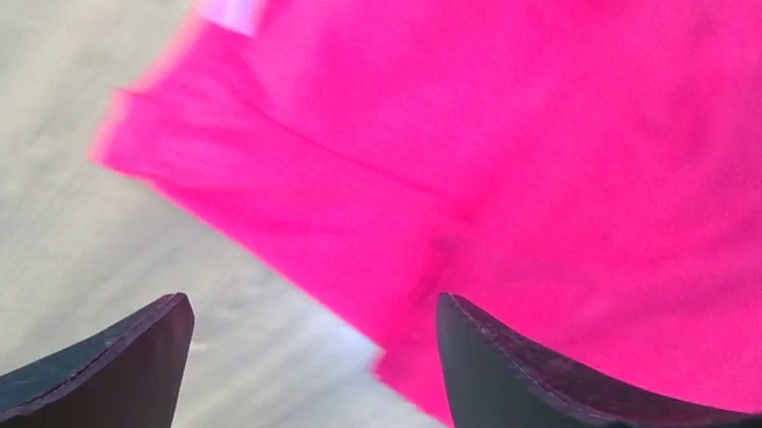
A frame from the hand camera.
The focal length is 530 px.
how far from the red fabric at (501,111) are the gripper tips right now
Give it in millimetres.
about 133 millimetres
